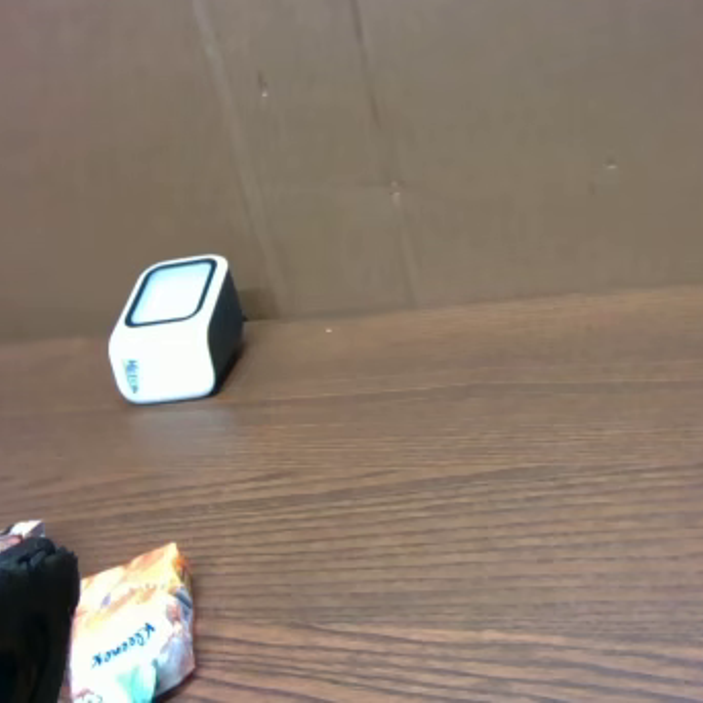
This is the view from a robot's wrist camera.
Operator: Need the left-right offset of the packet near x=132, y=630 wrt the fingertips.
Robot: 130 millimeters to the left or so.
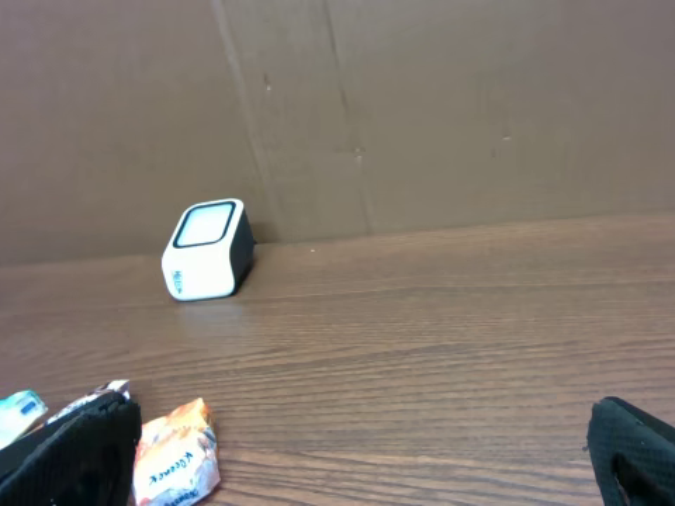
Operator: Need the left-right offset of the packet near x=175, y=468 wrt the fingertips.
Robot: 129 millimeters to the left or so.
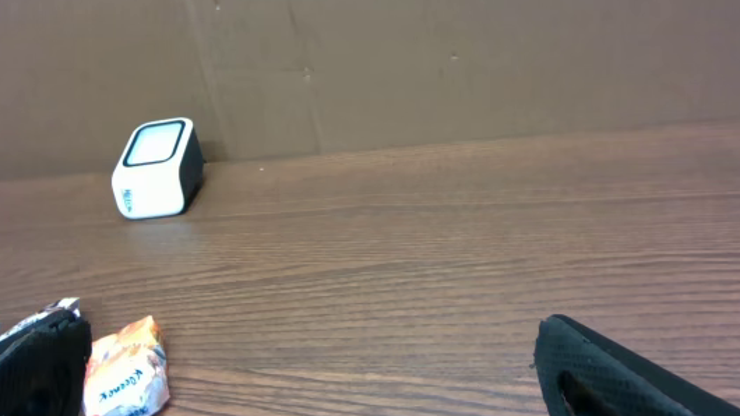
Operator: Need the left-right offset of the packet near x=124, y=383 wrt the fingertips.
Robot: 130 millimeters to the left or so.
